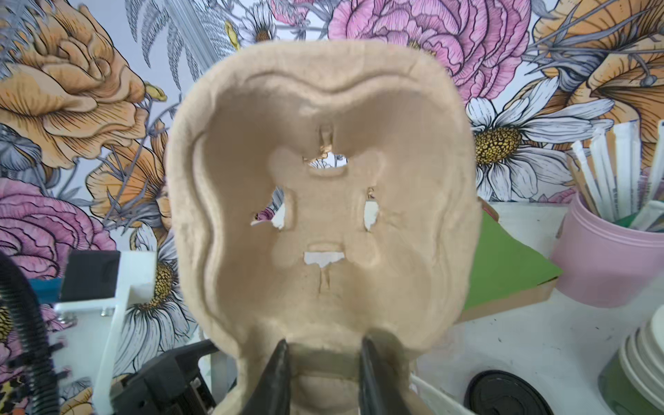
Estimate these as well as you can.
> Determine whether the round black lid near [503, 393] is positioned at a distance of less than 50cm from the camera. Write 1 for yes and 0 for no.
1
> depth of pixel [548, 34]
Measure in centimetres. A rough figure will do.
36cm
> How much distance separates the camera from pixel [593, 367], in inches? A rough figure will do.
12in
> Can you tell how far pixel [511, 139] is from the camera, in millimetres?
470mm
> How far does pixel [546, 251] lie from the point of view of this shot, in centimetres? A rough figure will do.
44cm
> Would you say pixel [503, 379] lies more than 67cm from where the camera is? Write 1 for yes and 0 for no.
0
